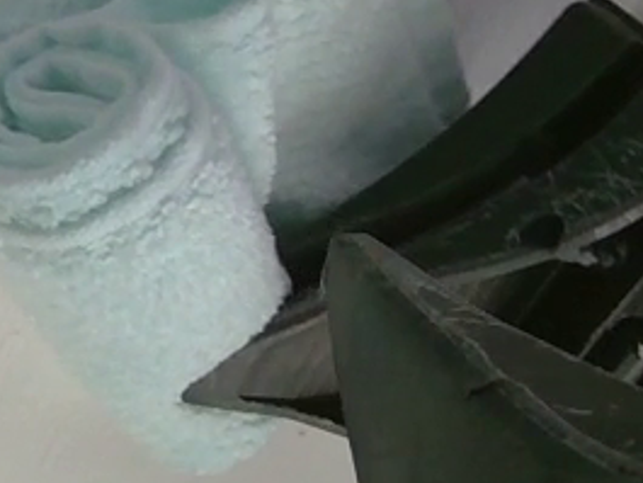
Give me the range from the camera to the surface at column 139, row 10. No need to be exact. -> Approximately 18 cm.
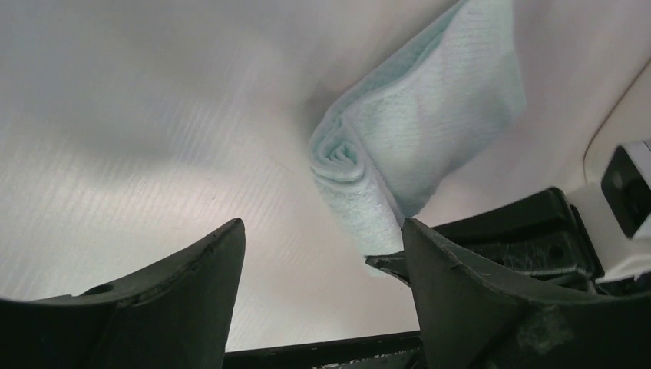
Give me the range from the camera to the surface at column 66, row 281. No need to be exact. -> Approximately 15 cm.
